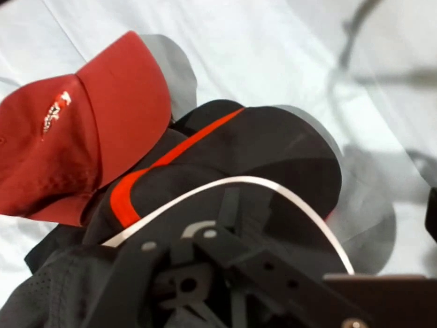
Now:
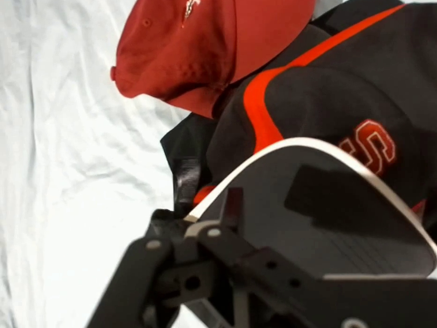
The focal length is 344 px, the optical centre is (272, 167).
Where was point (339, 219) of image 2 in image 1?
hidden
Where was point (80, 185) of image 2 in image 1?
out of view
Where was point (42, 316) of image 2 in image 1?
out of view
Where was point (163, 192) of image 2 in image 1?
hidden
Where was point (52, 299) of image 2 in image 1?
out of view
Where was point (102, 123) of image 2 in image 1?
out of view
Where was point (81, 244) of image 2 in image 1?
out of view
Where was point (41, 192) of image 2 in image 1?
out of view
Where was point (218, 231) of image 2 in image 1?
on the gripper
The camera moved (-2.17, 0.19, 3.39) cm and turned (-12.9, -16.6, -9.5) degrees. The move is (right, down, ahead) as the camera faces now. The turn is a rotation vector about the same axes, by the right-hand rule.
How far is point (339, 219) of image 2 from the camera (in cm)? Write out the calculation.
In image 1: hidden, so can't triangulate
Depth by eye ≈ 17.4 cm
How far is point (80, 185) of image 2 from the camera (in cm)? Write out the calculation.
In image 1: out of view, so can't triangulate
Depth by eye ≈ 66.2 cm
